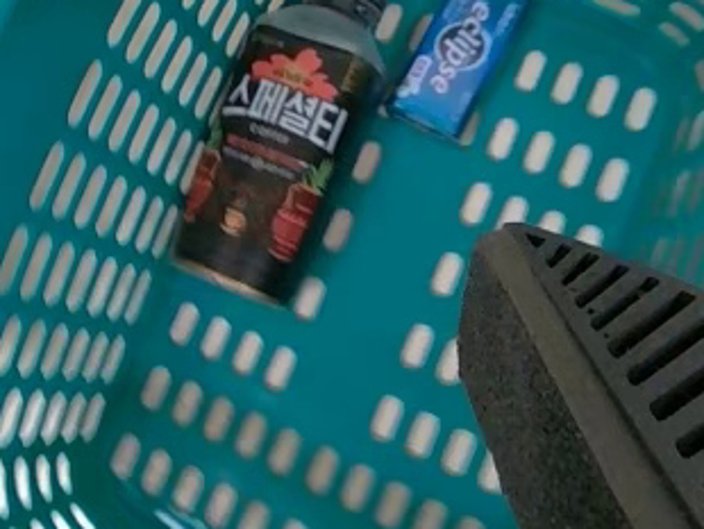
Q1. Depth estimate for the blue box seen at [457, 57], please. (in cm) Use a full sentence.
A1. The camera is separated from the blue box seen at [457, 57] by 43.5 centimeters.

Q2. Depth estimate for the spot at pixel [10, 484], please. (in cm) Use a full sentence.
A2. The camera is separated from the spot at pixel [10, 484] by 36.4 centimeters.

Q3. Depth estimate for the spot at pixel [230, 521], please. (in cm) Use a full sentence.
A3. The camera is separated from the spot at pixel [230, 521] by 44.1 centimeters.

